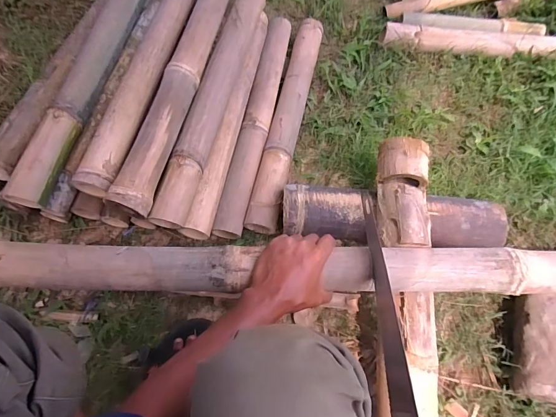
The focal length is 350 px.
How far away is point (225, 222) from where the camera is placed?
0.705 m

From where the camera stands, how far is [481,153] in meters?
0.843

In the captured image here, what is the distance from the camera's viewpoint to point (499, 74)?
0.944 metres

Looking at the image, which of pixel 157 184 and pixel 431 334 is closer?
pixel 431 334

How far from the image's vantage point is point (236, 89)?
0.779 metres

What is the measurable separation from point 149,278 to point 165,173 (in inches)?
8.90

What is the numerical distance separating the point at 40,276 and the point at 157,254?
164mm

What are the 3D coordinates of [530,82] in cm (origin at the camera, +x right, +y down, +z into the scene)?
(68.1, -33.9, 95.3)

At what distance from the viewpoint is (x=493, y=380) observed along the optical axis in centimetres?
64.2

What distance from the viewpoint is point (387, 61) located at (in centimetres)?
94.3

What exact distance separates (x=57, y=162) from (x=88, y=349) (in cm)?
33.9

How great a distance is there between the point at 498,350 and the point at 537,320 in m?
0.087

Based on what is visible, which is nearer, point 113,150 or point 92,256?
point 92,256

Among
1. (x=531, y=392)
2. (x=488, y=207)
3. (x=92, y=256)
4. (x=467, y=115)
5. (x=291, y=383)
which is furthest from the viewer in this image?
(x=467, y=115)

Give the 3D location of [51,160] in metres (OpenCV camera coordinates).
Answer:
(-0.406, -0.086, 0.629)

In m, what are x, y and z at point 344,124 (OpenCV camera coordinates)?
(0.161, -0.202, 0.849)

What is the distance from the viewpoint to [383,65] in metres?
0.936

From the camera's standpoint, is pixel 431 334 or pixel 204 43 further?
pixel 204 43

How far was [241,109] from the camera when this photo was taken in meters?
0.791

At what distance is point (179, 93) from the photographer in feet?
2.197

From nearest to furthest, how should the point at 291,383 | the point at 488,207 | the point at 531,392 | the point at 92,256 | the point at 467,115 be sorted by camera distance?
1. the point at 291,383
2. the point at 92,256
3. the point at 531,392
4. the point at 488,207
5. the point at 467,115

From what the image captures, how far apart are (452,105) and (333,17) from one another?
0.420m

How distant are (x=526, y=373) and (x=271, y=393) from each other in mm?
582
